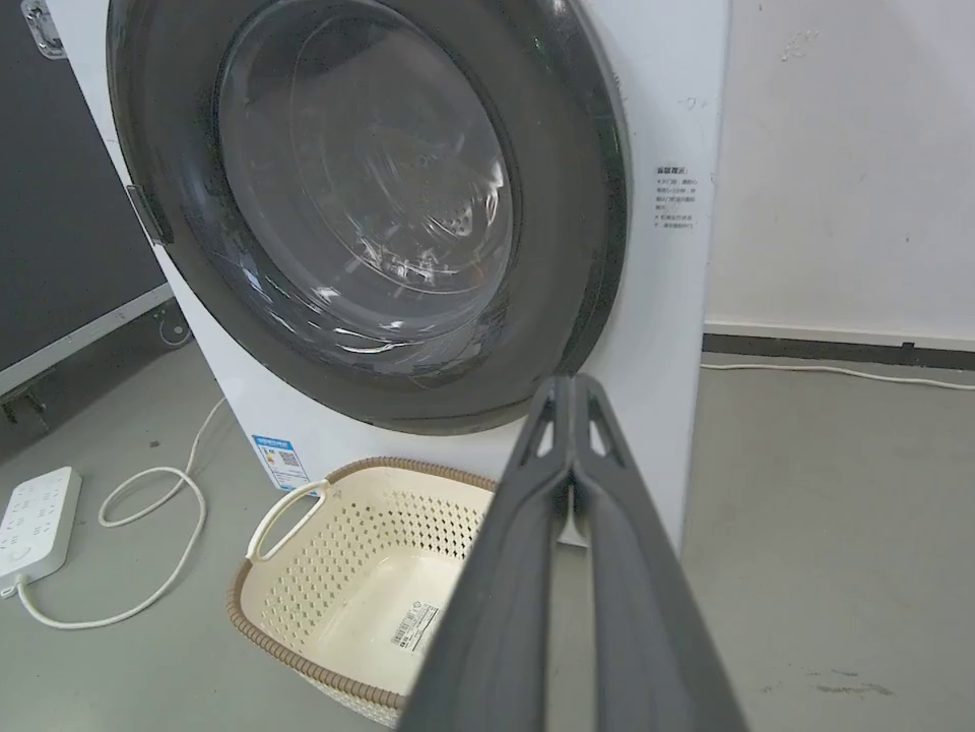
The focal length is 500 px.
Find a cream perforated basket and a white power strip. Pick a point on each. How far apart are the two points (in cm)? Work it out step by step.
Cream perforated basket: pixel (338, 598), depth ≈ 61.6 cm
White power strip: pixel (30, 545), depth ≈ 70.3 cm
Gap in the image plane ≈ 51.8 cm
Depth gap = 70.3 - 61.6 = 8.7 cm
Distance = √(gap in the image plane² + depth gap²) = √(51.8² + 8.7²) = 52.5 cm
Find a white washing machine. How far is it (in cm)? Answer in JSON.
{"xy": [414, 166], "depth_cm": 45.2}
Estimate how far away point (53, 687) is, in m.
0.55
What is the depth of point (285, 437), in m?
0.68
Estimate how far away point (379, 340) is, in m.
0.52
